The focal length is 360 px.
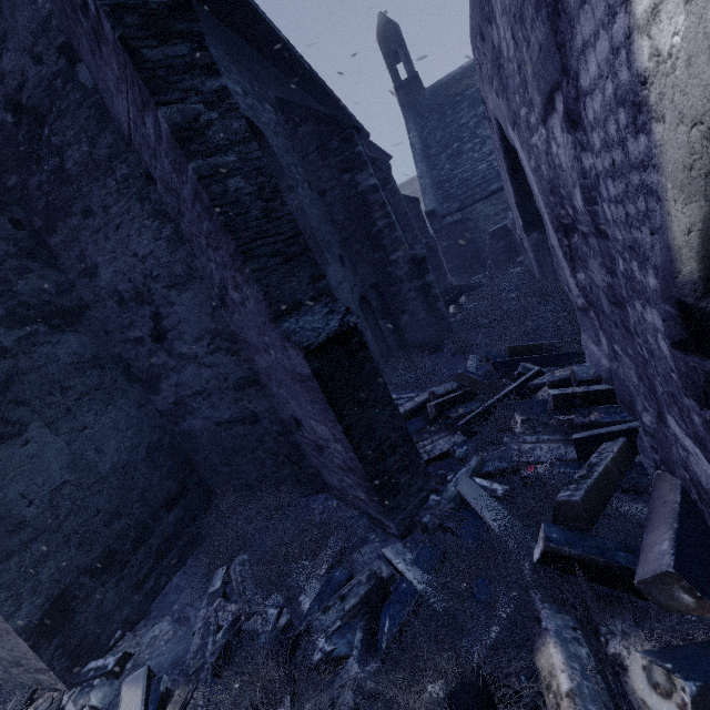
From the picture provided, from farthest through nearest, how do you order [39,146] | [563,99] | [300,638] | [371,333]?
[371,333]
[39,146]
[300,638]
[563,99]

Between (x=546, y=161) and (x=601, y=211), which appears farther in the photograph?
(x=546, y=161)

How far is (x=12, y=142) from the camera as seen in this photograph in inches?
167

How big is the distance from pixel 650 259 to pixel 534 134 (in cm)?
197

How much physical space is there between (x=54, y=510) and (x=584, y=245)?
5726 mm

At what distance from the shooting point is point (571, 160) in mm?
2156

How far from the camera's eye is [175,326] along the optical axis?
15.0ft

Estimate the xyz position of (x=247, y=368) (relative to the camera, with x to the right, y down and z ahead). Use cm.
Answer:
(-136, 18, 450)

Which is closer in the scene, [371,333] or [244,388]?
[244,388]

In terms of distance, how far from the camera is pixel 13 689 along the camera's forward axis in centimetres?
355

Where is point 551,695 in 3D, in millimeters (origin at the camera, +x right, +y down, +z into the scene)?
(933, 1612, 1683)

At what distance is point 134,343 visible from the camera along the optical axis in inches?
191

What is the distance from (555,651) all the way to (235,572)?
10.3 ft

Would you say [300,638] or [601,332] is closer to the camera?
[300,638]

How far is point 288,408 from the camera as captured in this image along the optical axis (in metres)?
4.11

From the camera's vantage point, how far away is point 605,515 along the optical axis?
2.64 meters

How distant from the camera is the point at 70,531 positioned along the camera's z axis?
3.81 m

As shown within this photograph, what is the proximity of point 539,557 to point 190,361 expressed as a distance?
4335 mm

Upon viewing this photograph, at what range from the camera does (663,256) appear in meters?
1.29

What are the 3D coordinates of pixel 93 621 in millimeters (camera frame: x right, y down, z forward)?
(-2737, 2795, 3719)

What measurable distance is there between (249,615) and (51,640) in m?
2.05

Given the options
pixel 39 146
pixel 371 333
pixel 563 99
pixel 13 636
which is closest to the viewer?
pixel 563 99

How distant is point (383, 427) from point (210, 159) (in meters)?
2.75
